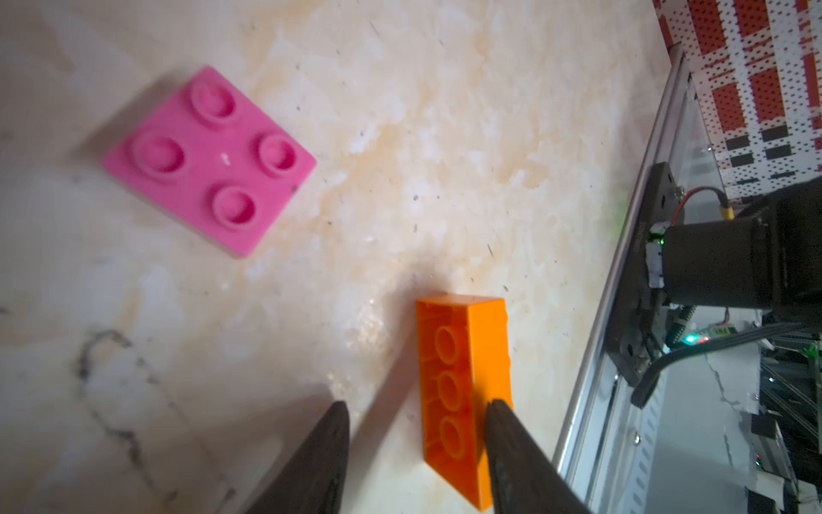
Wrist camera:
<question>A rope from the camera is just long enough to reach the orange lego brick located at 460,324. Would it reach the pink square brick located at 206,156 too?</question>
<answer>Yes.</answer>
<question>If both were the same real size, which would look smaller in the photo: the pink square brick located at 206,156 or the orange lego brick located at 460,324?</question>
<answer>The orange lego brick.</answer>
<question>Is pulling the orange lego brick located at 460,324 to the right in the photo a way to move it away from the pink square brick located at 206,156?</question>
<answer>Yes.</answer>
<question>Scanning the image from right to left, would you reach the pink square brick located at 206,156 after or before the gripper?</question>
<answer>After.</answer>
